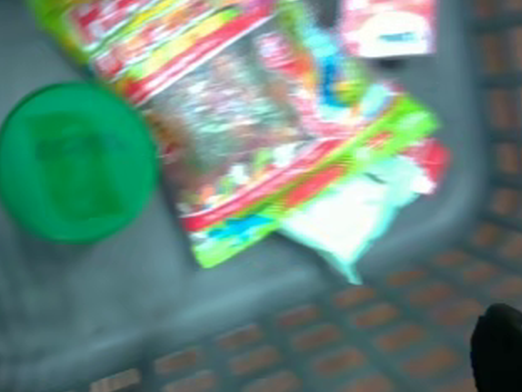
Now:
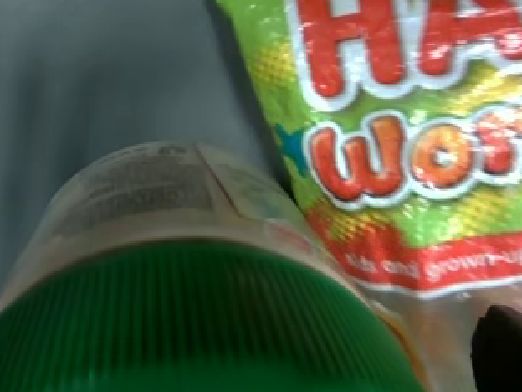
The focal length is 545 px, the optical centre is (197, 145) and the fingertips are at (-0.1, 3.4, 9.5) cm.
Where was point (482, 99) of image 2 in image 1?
[139, 22]
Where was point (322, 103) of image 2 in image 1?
[90, 47]
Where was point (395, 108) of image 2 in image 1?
[114, 36]
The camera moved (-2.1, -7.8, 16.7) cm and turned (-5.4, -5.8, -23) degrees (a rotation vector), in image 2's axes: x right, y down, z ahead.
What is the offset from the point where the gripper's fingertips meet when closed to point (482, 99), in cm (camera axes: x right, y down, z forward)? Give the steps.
In image 1: (139, 22)
Lens distortion: small
Corrected for the turn = (139, 22) rotated by (5.4, 5.8, 23) degrees = (256, -34)
Parallax in x = 256 - 482 = -226 px
Pixels from centre = 256 - 197 = 59 px
Depth = (focal length × move right - pixels from centre × move ahead) / parallax = (545 × (-2.1) - 59 × 16.7) / (-226) = (-1144.5 - 985.3) / (-226) = -2129.8 / (-226) = 9.4 cm
Right of the camera = (x - centre x) × depth / focal length = (482 - 197) × 9.4 / 545 = 4.9 cm
Down from the camera = (y - centre y) × depth / focal length = (99 - 145) × 9.4 / 545 = -0.8 cm
Offset = (right, down, depth) - fingertips = (4.9, -0.8, 9.4) - (-0.1, 3.4, 9.5) = (5.0, -4.2, -0.1) cm
Between the fingers? no
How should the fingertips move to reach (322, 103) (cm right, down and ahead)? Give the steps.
In image 1: (90, 47)
Lens distortion: small
Corrected for the turn = (90, 47) rotated by (5.4, 5.8, 23) degrees = (200, -28)
Parallax in y = -28 - 103 = -131 px
Pixels from centre = -28 - 145 = -173 px
Depth = (focal length × move down - pixels from centre × move ahead) / parallax = (545 × (-7.8) - (-173) × 16.7) / (-131) = (-4251 - (-2889.1)) / (-131) = -1361.9 / (-131) = 10.4 cm
Right of the camera = (x - centre x) × depth / focal length = (322 - 197) × 10.4 / 545 = 2.4 cm
Down from the camera = (y - centre y) × depth / focal length = (103 - 145) × 10.4 / 545 = -0.8 cm
Offset = (right, down, depth) - fingertips = (2.4, -0.8, 10.4) - (-0.1, 3.4, 9.5) = (2.5, -4.2, 0.9) cm
Between the fingers? no
